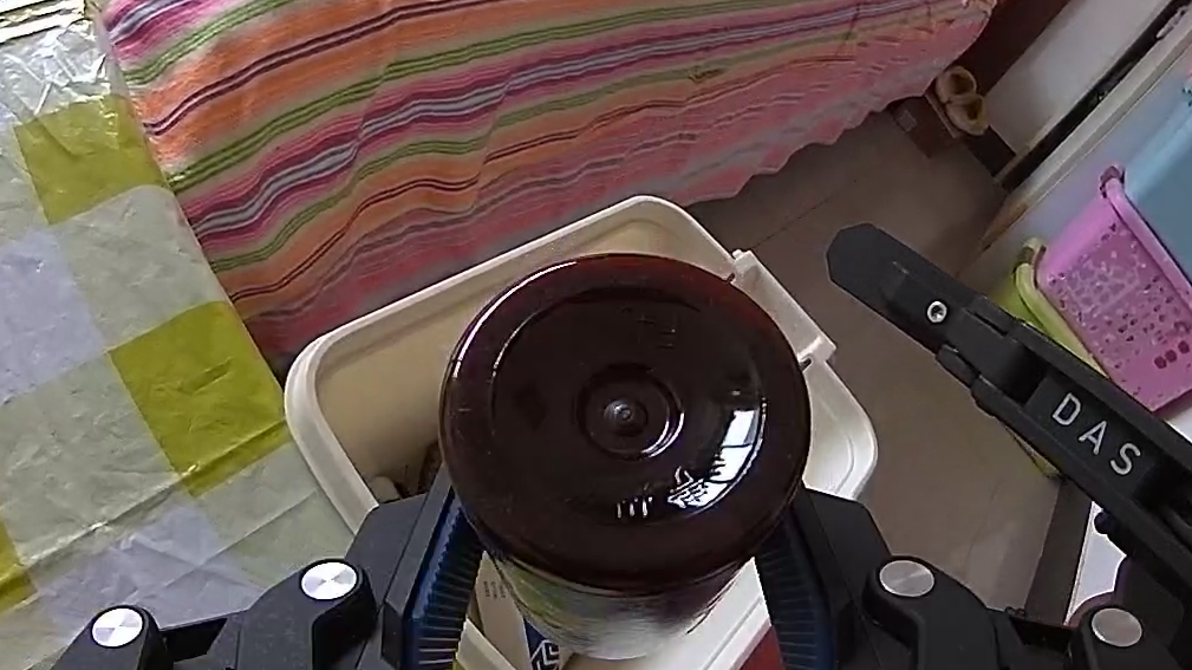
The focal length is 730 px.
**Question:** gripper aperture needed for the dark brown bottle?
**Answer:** around 4.6cm

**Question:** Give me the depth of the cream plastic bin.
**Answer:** around 23.2cm

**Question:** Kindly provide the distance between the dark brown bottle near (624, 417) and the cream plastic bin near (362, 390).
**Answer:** around 16.6cm

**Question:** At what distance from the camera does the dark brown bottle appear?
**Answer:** around 9.2cm

